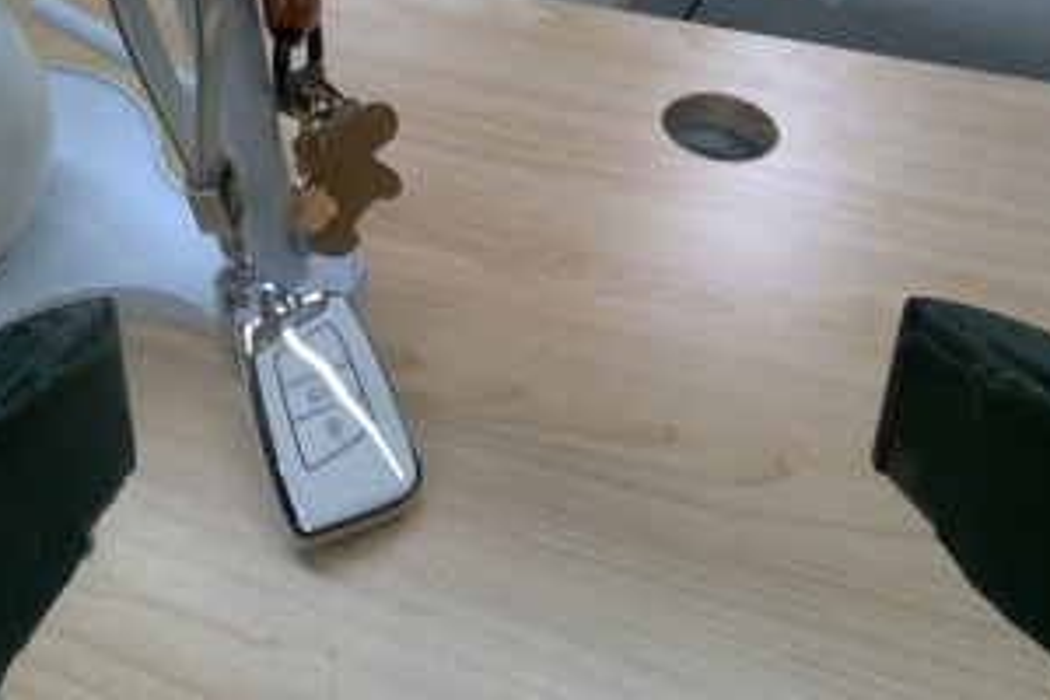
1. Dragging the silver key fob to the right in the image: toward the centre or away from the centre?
Toward the centre
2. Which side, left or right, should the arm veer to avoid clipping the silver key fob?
Right
